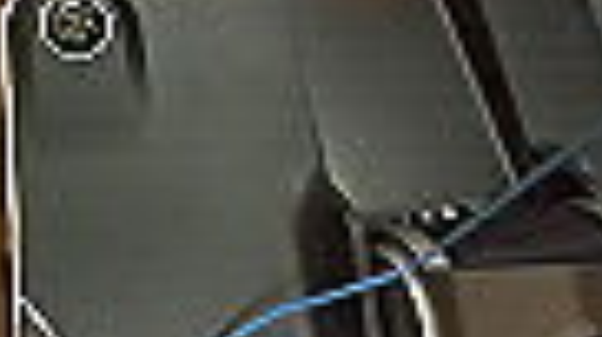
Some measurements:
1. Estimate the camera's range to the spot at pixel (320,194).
45.1 centimeters
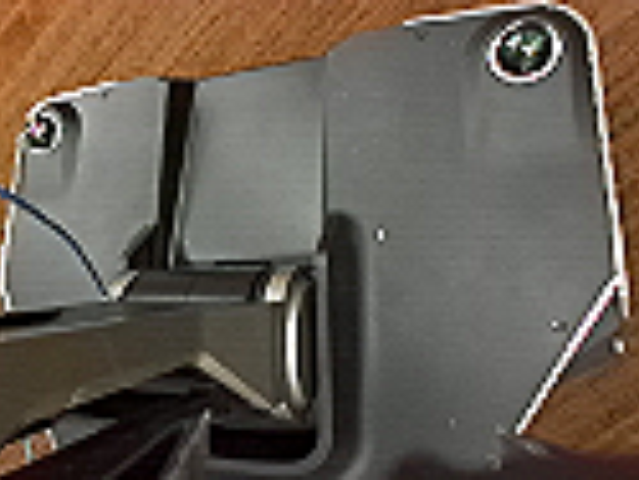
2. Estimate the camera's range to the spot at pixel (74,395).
17.9 centimeters
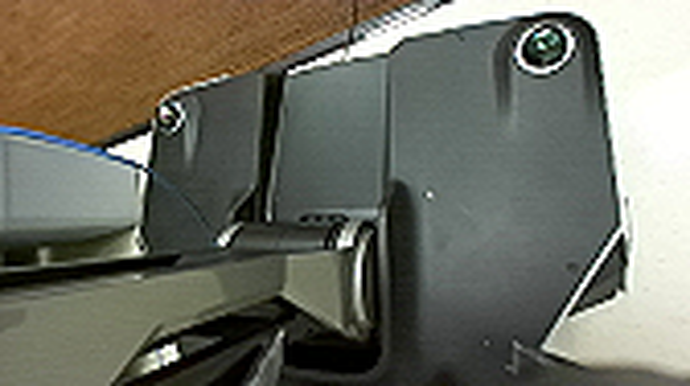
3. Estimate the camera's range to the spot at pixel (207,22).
91.2 centimeters
